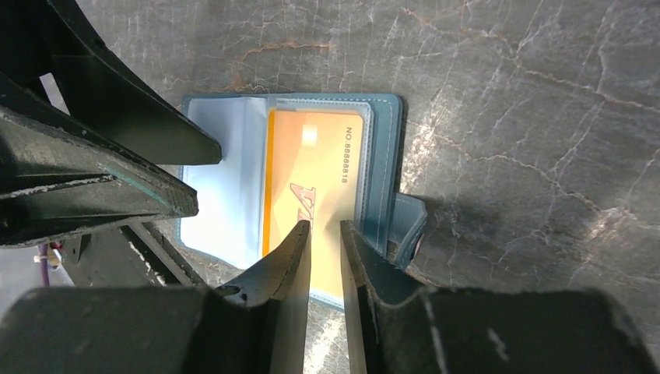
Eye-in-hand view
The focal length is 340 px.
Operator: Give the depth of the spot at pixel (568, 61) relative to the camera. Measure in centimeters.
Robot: The depth is 10.9 centimeters.
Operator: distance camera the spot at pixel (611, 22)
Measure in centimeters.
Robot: The camera is 10.2 centimeters from the spot at pixel (611, 22).
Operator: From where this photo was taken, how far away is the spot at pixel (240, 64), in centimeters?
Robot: 19.6 centimeters.
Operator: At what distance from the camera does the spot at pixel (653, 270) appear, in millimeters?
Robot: Around 101 millimeters.
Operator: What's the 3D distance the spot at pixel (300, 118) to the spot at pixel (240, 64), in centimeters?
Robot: 6.3 centimeters or so.
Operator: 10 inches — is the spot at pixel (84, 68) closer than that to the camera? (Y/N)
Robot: Y
